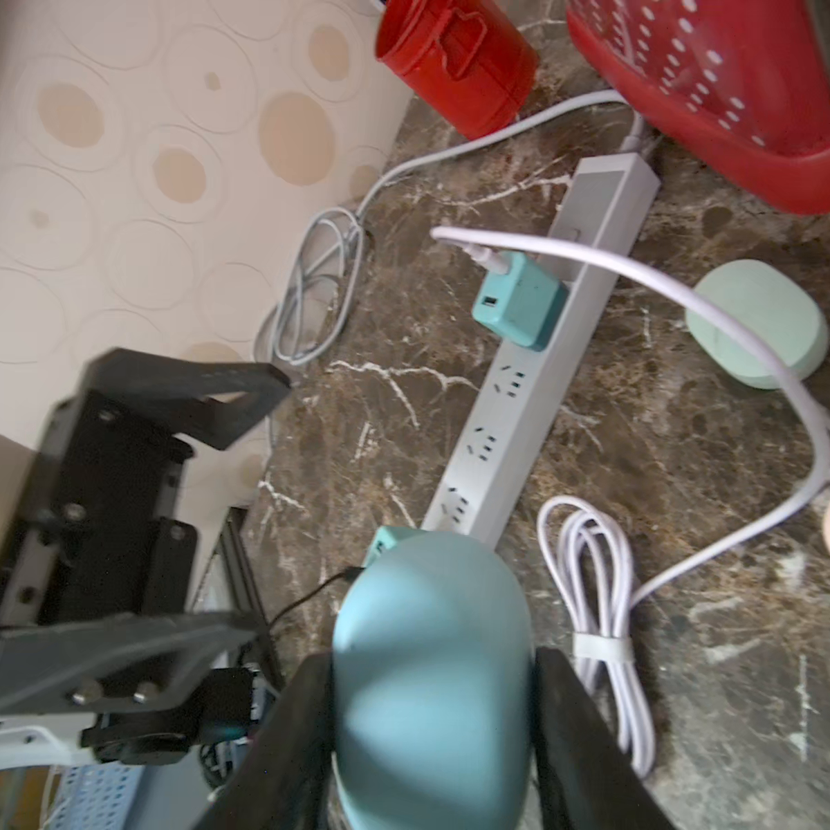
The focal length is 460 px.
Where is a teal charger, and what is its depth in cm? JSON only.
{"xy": [521, 298], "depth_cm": 25.7}
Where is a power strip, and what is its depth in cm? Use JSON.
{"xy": [613, 191], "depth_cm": 27.3}
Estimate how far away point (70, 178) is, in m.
0.528
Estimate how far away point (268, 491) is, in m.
0.648
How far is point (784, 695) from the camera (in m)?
0.183
